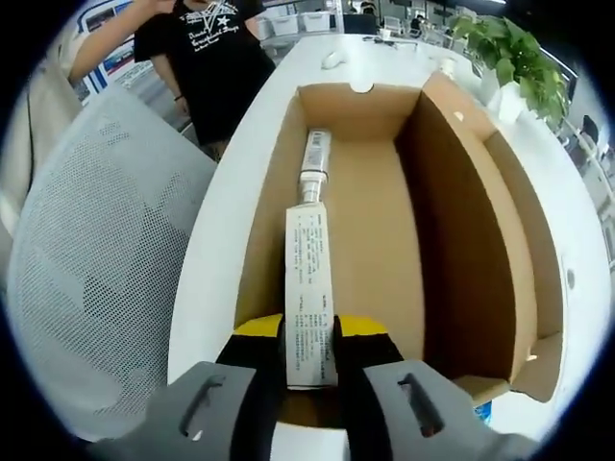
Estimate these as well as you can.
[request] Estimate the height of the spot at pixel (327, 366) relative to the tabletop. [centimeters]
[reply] 7.1 cm.
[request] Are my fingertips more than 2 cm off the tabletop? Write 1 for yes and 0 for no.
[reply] 1.
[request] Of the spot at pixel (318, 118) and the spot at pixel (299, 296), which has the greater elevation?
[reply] The spot at pixel (299, 296).
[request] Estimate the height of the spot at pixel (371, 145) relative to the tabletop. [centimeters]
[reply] 0.0 cm.
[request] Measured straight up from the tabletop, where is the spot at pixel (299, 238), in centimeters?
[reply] 6.5 cm.
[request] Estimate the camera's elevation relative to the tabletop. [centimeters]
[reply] 17.9 cm.
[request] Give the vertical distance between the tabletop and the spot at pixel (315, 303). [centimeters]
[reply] 6.3 cm.
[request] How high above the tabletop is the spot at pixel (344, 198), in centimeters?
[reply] 0.0 cm.
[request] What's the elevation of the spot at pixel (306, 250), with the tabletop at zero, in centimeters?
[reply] 6.4 cm.
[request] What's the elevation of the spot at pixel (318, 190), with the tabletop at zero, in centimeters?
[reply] 2.4 cm.
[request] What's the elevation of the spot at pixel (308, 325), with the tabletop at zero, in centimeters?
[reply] 6.6 cm.
